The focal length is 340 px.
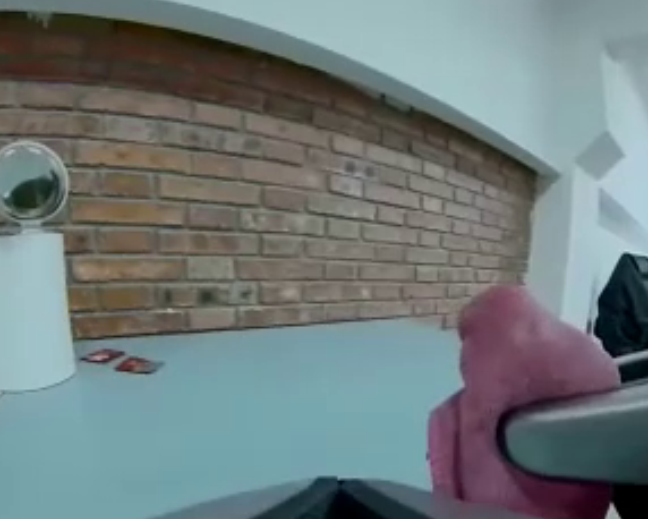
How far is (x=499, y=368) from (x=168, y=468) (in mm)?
304

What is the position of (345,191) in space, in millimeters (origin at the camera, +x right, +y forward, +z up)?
(59, 943, 189)

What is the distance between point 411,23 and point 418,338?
2.878 ft

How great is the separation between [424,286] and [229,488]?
98.7cm

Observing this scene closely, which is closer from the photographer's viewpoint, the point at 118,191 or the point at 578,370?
the point at 578,370

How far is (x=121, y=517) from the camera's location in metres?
0.20

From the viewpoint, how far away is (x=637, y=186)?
7.673 feet

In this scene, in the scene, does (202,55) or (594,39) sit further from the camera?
(594,39)

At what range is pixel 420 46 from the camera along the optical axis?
898mm

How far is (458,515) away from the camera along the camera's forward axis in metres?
0.07

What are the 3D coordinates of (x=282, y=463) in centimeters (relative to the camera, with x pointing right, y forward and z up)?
(-4.3, 29.5, -19.8)

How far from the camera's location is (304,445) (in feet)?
1.09

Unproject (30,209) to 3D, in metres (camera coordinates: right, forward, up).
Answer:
(-0.472, 0.461, 0.095)

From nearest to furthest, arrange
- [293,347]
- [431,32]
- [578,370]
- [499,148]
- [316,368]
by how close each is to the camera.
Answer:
[578,370]
[316,368]
[293,347]
[431,32]
[499,148]

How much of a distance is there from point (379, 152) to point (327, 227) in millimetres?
292

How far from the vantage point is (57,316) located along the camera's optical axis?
42.2 centimetres

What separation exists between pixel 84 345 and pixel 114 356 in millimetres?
104

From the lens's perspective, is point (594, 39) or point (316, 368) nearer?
point (316, 368)

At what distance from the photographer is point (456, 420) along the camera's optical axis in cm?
12.7

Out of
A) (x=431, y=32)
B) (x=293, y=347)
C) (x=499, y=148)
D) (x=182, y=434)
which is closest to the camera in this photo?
(x=182, y=434)

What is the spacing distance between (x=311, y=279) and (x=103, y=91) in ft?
2.13

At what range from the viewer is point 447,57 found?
37.87 inches

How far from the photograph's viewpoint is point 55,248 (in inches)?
16.55
